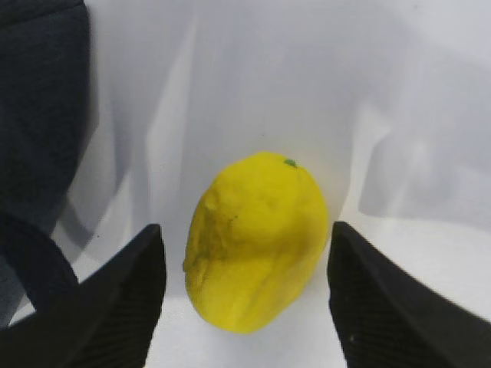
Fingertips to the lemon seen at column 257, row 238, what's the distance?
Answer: Something like 0.6 cm.
